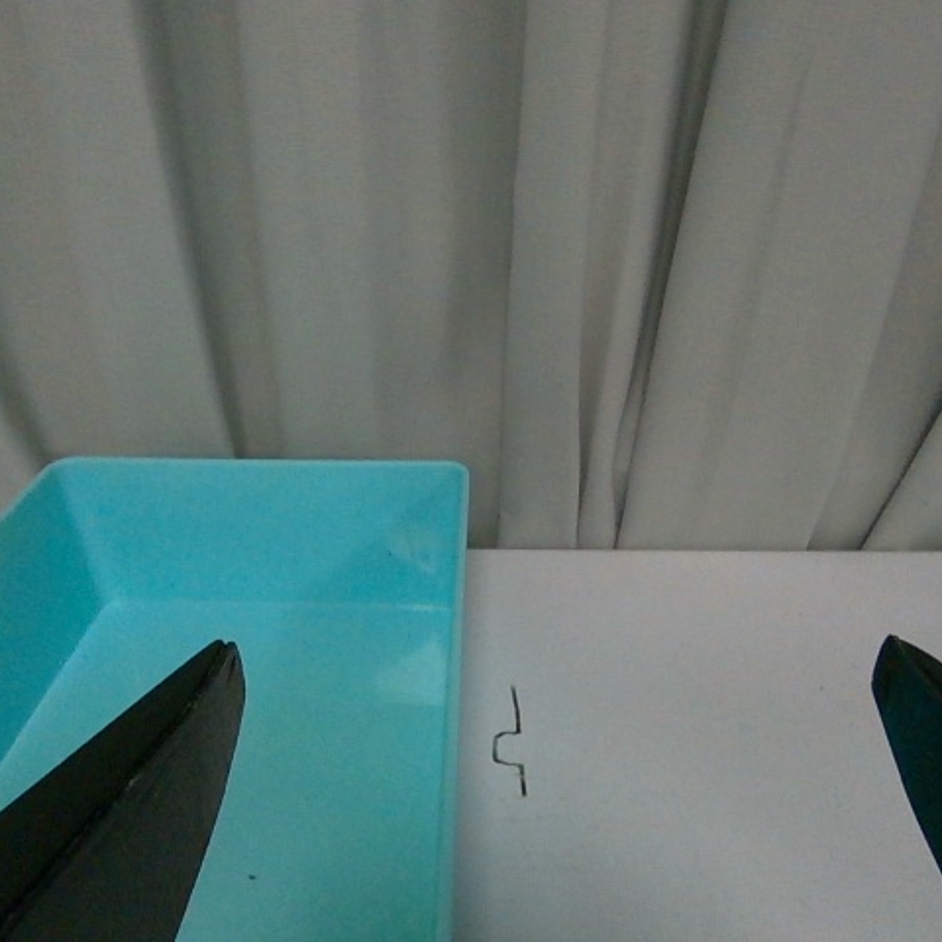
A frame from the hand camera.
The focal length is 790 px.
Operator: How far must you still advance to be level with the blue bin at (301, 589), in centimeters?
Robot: roughly 31.5 centimetres
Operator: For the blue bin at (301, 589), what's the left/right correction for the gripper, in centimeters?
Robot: 11.8 centimetres left
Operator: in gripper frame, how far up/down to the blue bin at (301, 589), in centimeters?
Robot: 23.5 centimetres down
